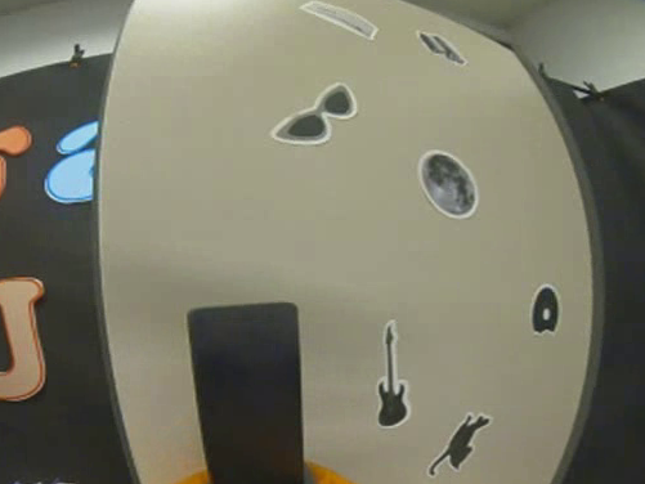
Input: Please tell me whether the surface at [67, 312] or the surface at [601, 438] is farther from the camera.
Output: surface at [601, 438]
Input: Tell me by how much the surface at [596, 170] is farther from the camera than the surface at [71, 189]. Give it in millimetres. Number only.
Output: 382
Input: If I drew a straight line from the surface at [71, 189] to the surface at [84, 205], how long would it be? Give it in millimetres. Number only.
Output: 49
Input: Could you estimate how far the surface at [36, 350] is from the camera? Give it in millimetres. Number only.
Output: 620
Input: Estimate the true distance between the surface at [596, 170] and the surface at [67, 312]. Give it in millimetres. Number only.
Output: 1433
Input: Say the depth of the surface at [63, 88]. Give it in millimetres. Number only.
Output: 773
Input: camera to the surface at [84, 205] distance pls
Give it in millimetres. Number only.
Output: 703
